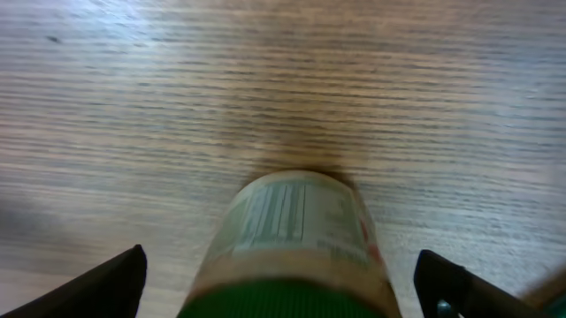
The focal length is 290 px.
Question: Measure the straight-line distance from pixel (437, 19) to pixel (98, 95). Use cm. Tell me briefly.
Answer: My estimate is 12.9cm.

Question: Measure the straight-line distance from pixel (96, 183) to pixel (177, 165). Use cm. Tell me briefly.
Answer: My estimate is 4.3cm.

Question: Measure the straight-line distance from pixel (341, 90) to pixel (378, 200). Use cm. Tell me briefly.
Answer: My estimate is 5.1cm.

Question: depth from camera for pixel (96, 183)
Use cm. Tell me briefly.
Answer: Looks like 13.5cm.

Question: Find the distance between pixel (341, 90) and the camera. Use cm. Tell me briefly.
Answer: Its depth is about 10.6cm.

